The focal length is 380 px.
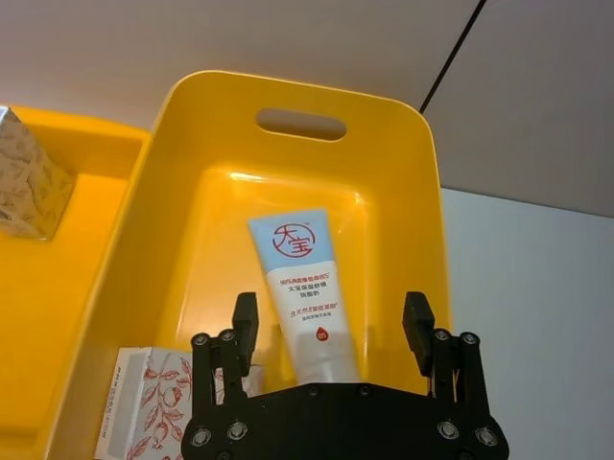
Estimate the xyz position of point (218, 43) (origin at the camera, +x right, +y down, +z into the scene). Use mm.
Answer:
(-70, -144, 290)

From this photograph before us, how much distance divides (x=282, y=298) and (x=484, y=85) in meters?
0.23

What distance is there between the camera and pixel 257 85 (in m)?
0.30

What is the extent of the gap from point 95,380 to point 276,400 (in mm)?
149

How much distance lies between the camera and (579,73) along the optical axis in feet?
0.90

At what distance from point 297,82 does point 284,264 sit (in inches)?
5.83

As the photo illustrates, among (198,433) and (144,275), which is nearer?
(198,433)

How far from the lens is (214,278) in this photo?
0.34m

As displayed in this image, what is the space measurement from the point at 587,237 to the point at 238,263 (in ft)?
1.28

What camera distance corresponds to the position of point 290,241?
340 mm

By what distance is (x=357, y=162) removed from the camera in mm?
365

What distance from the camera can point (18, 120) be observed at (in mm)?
273

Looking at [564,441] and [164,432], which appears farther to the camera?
[564,441]

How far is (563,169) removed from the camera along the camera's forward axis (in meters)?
0.37

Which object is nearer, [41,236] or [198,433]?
[198,433]

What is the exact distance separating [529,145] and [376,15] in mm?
195

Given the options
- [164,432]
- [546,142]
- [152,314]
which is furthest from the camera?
[546,142]

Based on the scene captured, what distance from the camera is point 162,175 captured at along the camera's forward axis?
27.9 cm

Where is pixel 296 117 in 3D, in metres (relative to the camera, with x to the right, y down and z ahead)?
(-0.010, -0.101, 0.336)

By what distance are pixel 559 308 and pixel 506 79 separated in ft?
0.80

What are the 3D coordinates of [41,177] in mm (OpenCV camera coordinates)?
(-217, -43, 304)

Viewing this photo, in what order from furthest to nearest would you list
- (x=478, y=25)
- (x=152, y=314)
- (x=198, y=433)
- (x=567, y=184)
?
(x=567, y=184)
(x=152, y=314)
(x=478, y=25)
(x=198, y=433)

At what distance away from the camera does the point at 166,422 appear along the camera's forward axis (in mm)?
209
